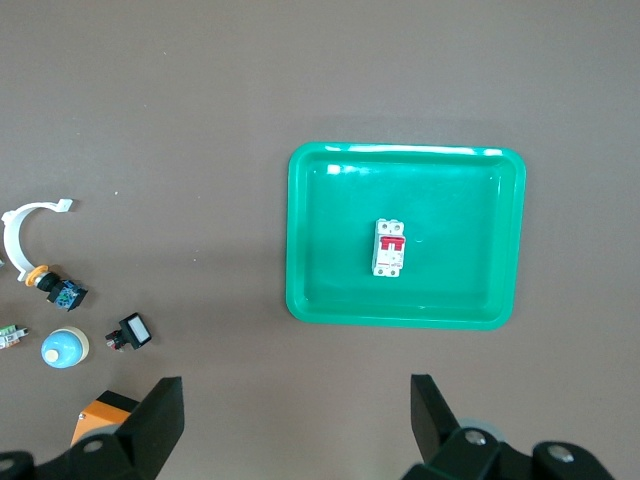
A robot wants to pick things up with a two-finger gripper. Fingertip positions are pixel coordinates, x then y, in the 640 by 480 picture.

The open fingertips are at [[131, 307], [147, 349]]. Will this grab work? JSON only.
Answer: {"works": true}

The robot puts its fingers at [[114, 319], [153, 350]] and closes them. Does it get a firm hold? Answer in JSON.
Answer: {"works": true}

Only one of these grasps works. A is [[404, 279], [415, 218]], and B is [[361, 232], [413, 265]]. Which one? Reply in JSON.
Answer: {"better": "B", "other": "slips"}

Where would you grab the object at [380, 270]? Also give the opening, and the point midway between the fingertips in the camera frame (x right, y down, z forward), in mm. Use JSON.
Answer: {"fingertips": [[367, 245], [408, 248]], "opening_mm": 58, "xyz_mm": [94, 8, 553]}

